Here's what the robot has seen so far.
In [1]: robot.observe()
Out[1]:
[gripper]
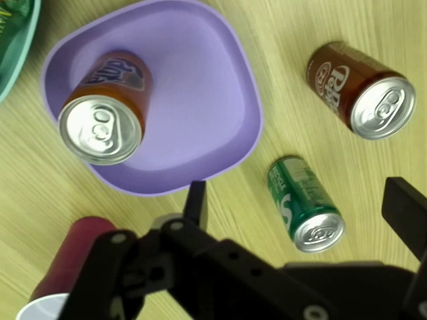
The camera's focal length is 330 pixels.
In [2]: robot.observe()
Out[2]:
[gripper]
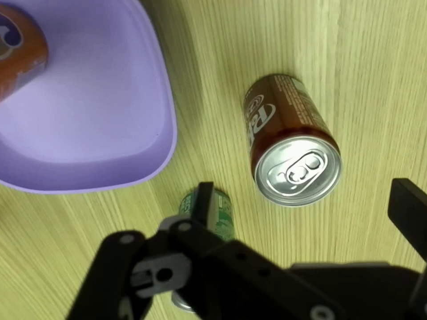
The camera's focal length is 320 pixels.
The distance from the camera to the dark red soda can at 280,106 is 21.6 centimeters.
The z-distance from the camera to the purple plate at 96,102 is 27.6 centimeters.
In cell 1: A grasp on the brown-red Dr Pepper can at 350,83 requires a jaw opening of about 5.6 centimeters.
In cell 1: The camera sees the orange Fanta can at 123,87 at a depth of 23.0 centimeters.
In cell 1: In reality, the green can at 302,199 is 5.3 centimeters wide.
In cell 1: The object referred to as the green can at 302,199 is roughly 11.2 centimeters long.
